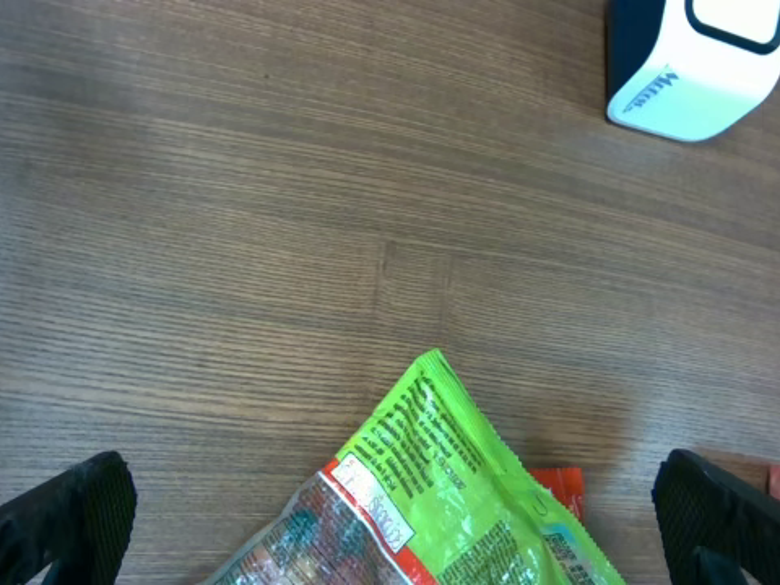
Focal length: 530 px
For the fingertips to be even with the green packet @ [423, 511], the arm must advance 92 mm.
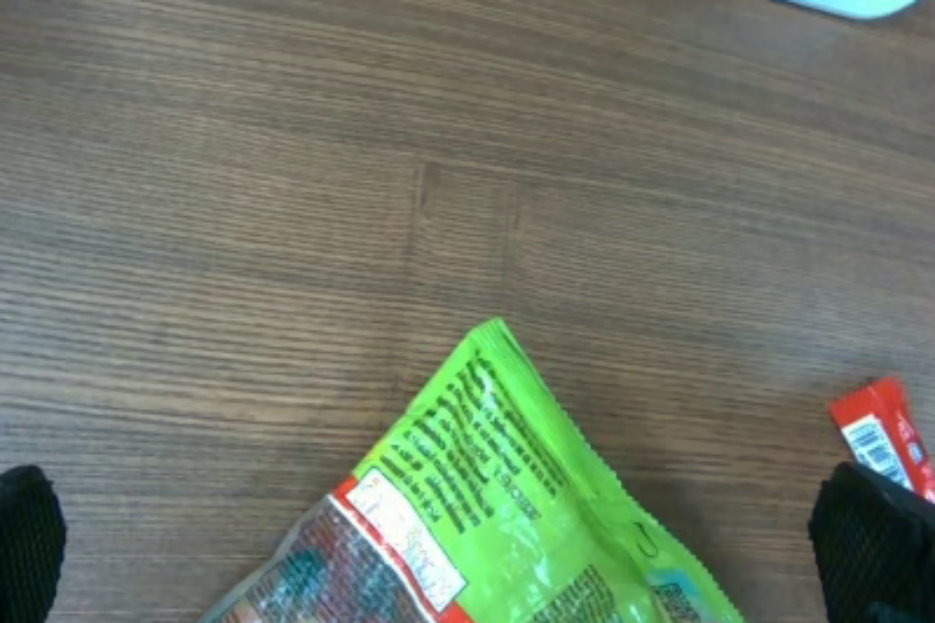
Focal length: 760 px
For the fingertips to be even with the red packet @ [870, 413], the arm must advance 175 mm.
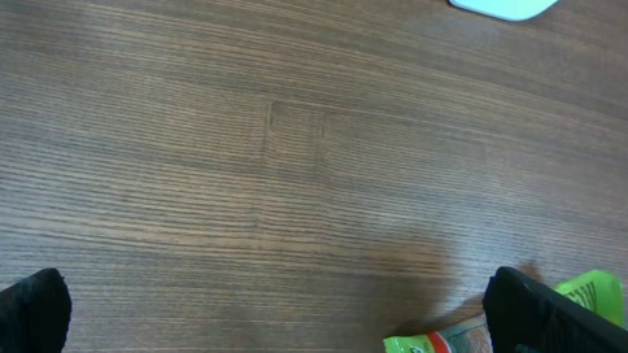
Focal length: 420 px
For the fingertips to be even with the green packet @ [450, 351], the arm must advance 104 mm.
